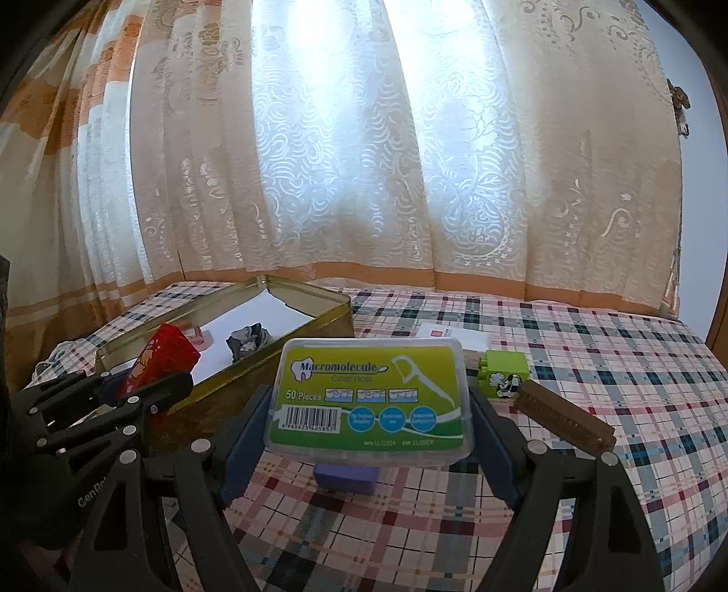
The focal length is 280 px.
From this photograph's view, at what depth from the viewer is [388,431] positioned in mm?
92

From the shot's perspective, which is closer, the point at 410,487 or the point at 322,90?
the point at 410,487

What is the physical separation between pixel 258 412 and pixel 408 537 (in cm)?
11.8

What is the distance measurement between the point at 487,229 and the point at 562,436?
0.295 metres

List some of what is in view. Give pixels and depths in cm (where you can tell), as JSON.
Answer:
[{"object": "green brick", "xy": [504, 376], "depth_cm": 21.2}, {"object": "red toy brick", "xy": [156, 366], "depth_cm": 12.9}, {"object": "purple block", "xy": [345, 478], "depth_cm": 14.8}, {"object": "floss-pick box", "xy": [370, 401], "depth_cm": 9.9}, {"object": "gold tin", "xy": [273, 359]}, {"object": "brown comb", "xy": [564, 418], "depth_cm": 16.3}]

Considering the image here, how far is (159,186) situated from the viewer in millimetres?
476

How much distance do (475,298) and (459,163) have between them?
20.2 centimetres

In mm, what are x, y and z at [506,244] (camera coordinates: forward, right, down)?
(365, 202, -101)

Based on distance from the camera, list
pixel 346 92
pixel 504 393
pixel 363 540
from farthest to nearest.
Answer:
pixel 346 92, pixel 504 393, pixel 363 540

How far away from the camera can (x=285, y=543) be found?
0.118 m

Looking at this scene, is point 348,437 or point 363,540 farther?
point 363,540

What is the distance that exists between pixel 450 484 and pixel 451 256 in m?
0.334

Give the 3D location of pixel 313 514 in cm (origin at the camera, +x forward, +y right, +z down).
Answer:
(13.9, -3.3, 12.5)

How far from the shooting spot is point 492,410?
0.089m

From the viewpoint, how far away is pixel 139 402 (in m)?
0.099

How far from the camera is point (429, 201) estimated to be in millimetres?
380

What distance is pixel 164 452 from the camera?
0.482 feet

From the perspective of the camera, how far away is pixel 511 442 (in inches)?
2.85
